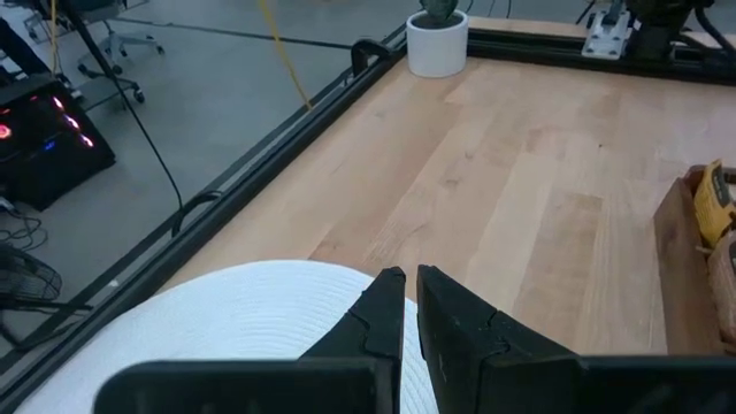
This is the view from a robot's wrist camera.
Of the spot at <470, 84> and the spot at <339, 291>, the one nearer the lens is the spot at <339, 291>.
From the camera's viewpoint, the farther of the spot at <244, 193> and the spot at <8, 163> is the spot at <8, 163>.
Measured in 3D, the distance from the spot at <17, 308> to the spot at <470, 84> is 164.3 centimeters.
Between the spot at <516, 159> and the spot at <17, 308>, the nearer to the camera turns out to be the spot at <516, 159>.
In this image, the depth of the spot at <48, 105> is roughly 186.7 centimeters.
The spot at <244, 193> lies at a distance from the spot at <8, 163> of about 213.9 centimeters.
